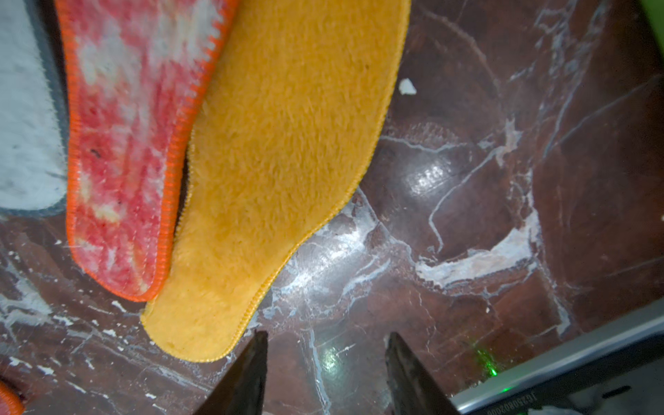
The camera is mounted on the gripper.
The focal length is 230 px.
the fluffy yellow-orange insole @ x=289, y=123 sideways correction: 16 mm to the left
gripper-frame vertical shift to the fluffy yellow-orange insole: 74 mm up
axial distance tip to the fluffy yellow-orange insole: 41 mm
